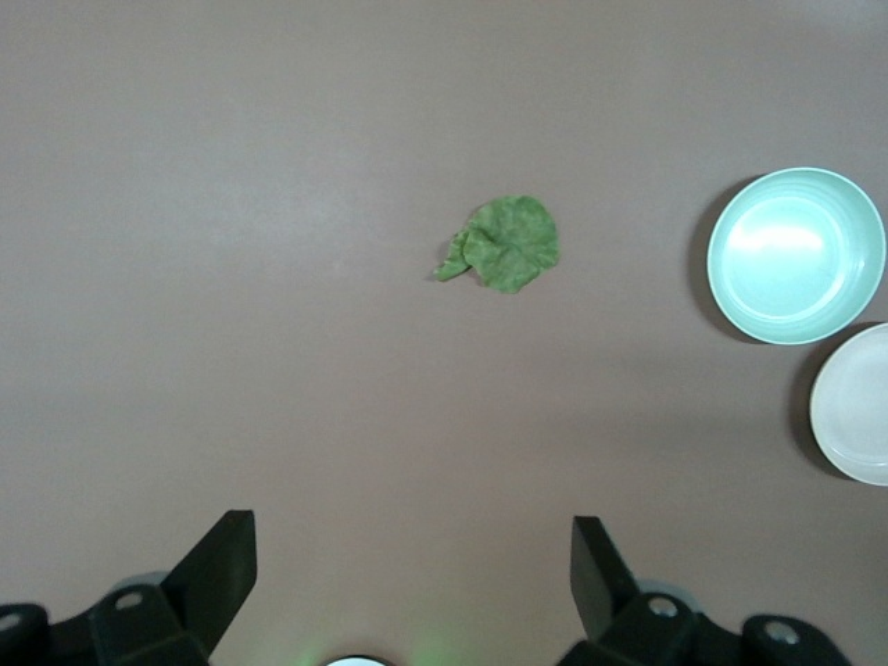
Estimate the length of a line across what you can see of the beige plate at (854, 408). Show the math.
True size ≈ 16.2 cm
Opposite edges: (848, 339), (848, 475)
Size in the image = 475 - 339 = 136 px
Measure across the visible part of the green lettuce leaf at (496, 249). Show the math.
True size ≈ 10.2 cm
Opposite edges: (467, 220), (529, 282)
Size in the image = √((529 - 467)² + (282 - 220)²) = 88 px
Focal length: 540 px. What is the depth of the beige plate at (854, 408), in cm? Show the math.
Distance = focal length × true size / size in the image = 540 × 16.2 / 136 = 64.3 cm
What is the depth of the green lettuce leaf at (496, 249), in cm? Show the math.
Distance = focal length × true size / size in the image = 540 × 10.2 / 88 = 62.6 cm
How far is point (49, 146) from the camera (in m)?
0.628
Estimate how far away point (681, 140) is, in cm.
61.2
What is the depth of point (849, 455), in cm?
63.9
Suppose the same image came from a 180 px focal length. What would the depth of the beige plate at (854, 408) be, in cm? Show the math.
Distance = focal length × true size / size in the image = 180 × 16.2 / 136 = 21.4 cm
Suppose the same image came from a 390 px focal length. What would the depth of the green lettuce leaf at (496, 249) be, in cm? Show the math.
Distance = focal length × true size / size in the image = 390 × 10.2 / 88 = 45.2 cm
